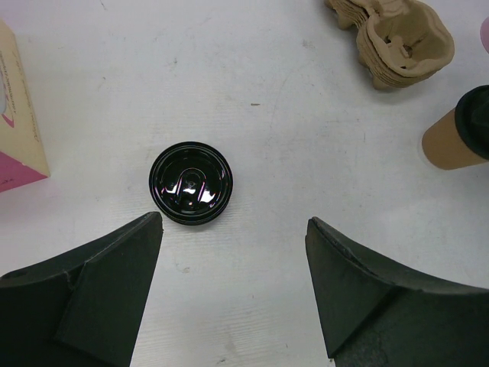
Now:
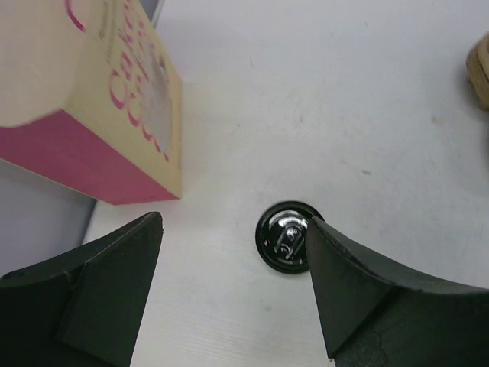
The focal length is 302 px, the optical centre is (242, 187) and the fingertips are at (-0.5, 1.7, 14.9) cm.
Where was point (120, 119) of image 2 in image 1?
out of view
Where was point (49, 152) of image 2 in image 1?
out of view
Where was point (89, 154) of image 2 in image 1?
out of view
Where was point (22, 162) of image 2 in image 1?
out of view
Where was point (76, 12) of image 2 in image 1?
out of view
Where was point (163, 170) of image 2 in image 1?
[16, 143]
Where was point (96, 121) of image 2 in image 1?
out of view
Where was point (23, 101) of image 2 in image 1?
out of view
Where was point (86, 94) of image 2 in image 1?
out of view
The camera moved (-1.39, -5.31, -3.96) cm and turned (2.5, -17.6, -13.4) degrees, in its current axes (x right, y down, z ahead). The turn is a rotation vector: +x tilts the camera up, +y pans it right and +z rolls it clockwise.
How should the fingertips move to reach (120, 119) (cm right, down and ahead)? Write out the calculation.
Match in image 1: out of view, so can't triangulate
Depth: about 26.5 cm
Right of the camera: about -10.9 cm
Down from the camera: about -6.0 cm
Offset = (right, down, depth) - fingertips = (-10.9, -6.0, 26.5) - (-0.5, 1.7, 14.9) = (-10.4, -7.7, 11.6) cm
Between the fingers? no
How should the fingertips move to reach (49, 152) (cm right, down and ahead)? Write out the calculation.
Match in image 1: out of view, so can't triangulate
Depth: about 25.4 cm
Right of the camera: about -16.5 cm
Down from the camera: about -2.9 cm
Offset = (right, down, depth) - fingertips = (-16.5, -2.9, 25.4) - (-0.5, 1.7, 14.9) = (-16.0, -4.6, 10.5) cm
Between the fingers? no
